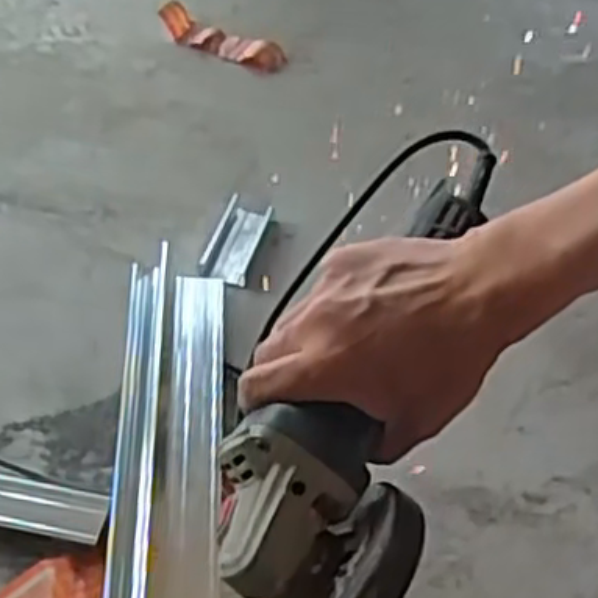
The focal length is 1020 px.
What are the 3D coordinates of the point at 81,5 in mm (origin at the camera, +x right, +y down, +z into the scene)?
(-297, -399, 1406)

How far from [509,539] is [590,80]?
0.74m

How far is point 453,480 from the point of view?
2.948 ft

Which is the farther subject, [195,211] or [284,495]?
[195,211]

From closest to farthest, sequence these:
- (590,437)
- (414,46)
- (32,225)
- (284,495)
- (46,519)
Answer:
(284,495) → (46,519) → (590,437) → (32,225) → (414,46)

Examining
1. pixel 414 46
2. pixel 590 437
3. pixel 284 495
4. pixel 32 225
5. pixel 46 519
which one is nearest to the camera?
pixel 284 495

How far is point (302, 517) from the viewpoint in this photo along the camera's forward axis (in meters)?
0.48

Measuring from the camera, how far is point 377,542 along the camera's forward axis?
0.46 meters

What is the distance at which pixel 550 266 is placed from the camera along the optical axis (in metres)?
0.49

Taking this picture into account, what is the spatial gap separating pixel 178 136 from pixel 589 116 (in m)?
0.53

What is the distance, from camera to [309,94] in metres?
1.30

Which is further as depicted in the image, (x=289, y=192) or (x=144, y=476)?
(x=289, y=192)

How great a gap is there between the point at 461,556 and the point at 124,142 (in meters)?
0.62

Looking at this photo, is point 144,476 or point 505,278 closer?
point 505,278

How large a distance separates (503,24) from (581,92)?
155 mm

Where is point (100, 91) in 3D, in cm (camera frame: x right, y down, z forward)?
(-24.3, -25.3, 125.6)

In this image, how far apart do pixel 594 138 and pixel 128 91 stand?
0.58 m

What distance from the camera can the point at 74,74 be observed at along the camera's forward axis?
128.0 centimetres

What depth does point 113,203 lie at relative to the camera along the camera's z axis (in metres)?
1.12

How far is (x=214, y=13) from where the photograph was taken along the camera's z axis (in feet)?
4.56

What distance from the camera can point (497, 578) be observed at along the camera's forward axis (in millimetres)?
840

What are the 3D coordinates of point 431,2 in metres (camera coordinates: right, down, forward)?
(0.182, -0.408, 1.455)

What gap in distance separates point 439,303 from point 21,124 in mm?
806
